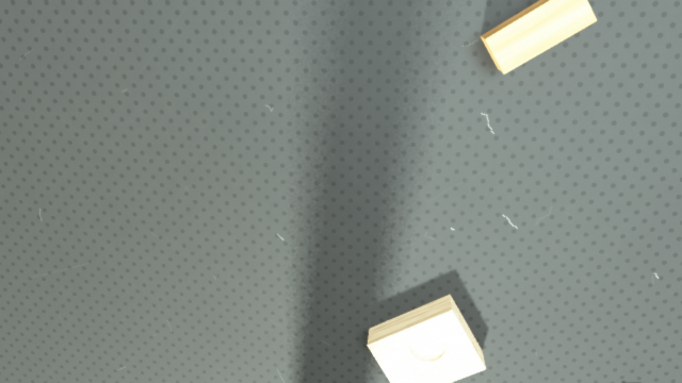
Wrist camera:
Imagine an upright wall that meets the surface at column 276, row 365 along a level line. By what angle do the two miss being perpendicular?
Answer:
0°
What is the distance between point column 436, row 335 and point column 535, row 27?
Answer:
21.2 cm
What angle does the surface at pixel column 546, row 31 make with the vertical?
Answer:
90°
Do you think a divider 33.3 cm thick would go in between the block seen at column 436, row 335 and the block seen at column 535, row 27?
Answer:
no
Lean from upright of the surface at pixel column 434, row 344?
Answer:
90°
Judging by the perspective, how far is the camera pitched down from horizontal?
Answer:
69°
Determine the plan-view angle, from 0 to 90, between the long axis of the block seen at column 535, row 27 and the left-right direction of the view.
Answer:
32°
